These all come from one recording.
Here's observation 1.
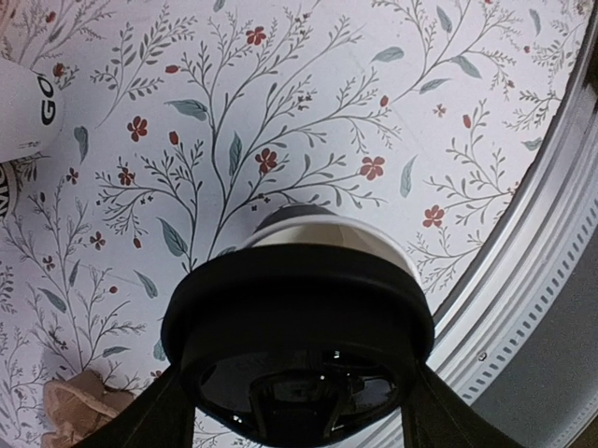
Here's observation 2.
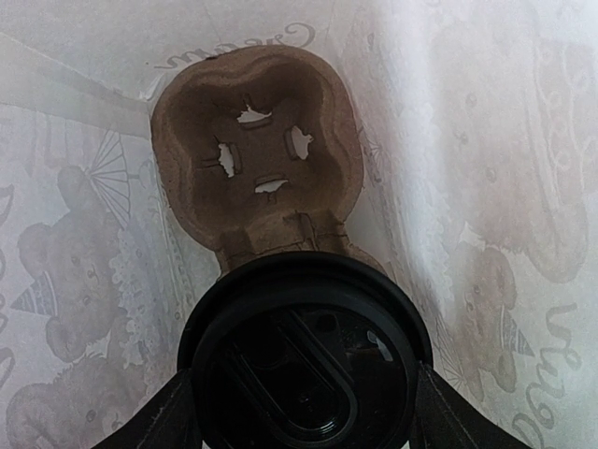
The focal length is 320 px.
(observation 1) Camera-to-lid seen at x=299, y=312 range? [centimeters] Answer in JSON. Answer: {"result_cm": 6.7}
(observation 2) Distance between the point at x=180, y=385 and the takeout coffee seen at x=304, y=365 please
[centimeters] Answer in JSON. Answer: {"result_cm": 3.7}
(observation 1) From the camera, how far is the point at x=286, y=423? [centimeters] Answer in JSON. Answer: {"result_cm": 9.2}
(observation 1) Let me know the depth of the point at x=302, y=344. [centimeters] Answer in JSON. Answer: {"result_cm": 6.4}
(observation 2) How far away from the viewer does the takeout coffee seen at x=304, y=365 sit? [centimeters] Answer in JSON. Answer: {"result_cm": 8.2}
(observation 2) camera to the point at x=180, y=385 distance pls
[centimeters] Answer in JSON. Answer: {"result_cm": 8.1}
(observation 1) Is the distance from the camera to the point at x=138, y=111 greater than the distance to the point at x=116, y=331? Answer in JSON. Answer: {"result": false}
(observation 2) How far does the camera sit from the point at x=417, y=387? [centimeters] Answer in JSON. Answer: {"result_cm": 8.1}
